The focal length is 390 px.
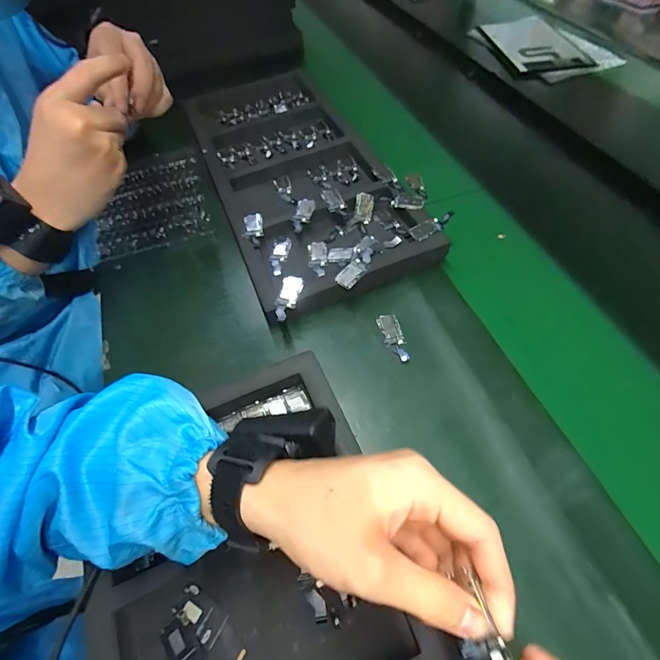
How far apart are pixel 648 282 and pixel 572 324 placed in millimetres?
457

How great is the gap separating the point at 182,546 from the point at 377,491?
12.4 cm

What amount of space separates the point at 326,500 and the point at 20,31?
61.3 cm

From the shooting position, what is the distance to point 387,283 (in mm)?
446

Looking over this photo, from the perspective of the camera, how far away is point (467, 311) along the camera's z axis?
16.73 inches

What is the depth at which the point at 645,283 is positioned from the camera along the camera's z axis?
75.8cm

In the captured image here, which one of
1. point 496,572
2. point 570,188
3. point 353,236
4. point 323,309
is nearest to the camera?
point 496,572

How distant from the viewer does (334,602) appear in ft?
0.91

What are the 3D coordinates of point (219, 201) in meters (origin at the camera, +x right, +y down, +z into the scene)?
(-0.157, -0.184, 0.558)

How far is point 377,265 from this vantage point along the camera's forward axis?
1.406 feet

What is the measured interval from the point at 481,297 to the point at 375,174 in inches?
8.42

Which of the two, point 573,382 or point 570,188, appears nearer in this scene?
point 573,382

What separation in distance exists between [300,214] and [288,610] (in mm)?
399

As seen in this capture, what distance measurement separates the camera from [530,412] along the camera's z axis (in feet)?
1.16

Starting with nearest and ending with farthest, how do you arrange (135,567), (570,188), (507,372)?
(135,567) → (507,372) → (570,188)

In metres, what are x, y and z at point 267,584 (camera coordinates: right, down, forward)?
(-0.047, 0.188, 0.289)

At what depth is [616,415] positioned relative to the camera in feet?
1.39

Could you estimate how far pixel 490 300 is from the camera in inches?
18.03

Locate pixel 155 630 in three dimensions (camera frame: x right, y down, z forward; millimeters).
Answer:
(-123, 213, 276)

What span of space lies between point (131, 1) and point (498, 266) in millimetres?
626

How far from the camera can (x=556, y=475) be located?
323 millimetres

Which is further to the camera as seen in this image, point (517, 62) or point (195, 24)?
point (517, 62)
